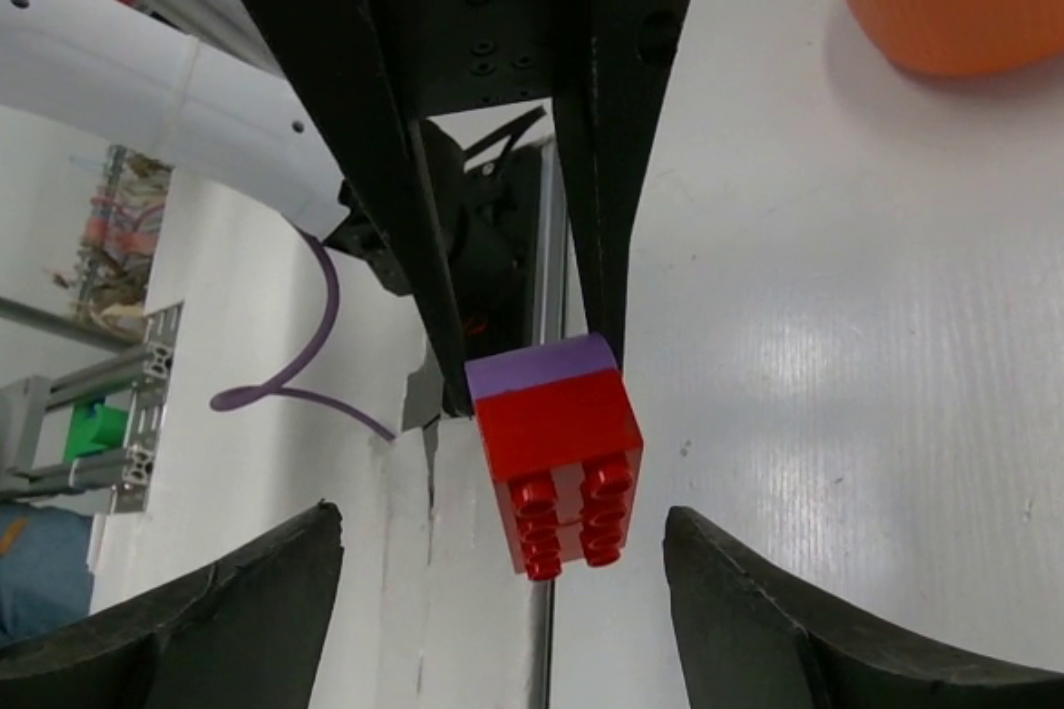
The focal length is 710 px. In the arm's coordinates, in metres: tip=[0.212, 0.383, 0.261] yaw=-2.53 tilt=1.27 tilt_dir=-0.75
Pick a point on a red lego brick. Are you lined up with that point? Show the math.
Red lego brick: pixel (566, 445)
Going straight down, the gripper lands at: (522, 525)
Error right in the image ≈ 0.018 m
Error up in the image ≈ 0.012 m
Image right, in the arm's axes = (cos(yaw), sin(yaw)) = (cos(-2.53), sin(-2.53)) = (-0.819, -0.574)
Image up, in the arm's axes = (-sin(yaw), cos(yaw)) = (0.574, -0.819)
Move = error right × image right + error up × image up = 0.018 × (-0.819, -0.574) + 0.012 × (0.574, -0.819) = (-0.008, -0.020) m
New position = tip + move = (0.212, 0.383) + (-0.008, -0.020) = (0.204, 0.363) m
Length of the move = √((-0.008)² + (-0.020)²) = 0.022 m
Lined up (within 0.02 m)? 0.022 ≥ 0.02, so no
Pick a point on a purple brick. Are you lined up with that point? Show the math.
Purple brick: pixel (544, 363)
Going straight down, the gripper lands at: (522, 525)
Error right in the image ≈ 0.012 m
Error up in the image ≈ 0.032 m
Image right, in the arm's axes = (cos(yaw), sin(yaw)) = (cos(-2.53), sin(-2.53)) = (-0.819, -0.574)
Image up, in the arm's axes = (-sin(yaw), cos(yaw)) = (0.574, -0.819)
Move = error right × image right + error up × image up = 0.012 × (-0.819, -0.574) + 0.032 × (0.574, -0.819) = (0.009, -0.033) m
New position = tip + move = (0.212, 0.383) + (0.009, -0.033) = (0.221, 0.350) m
Length of the move = √(0.009² + (-0.033)²) = 0.034 m
Lined up (within 0.02 m)? 0.034 ≥ 0.02, so no
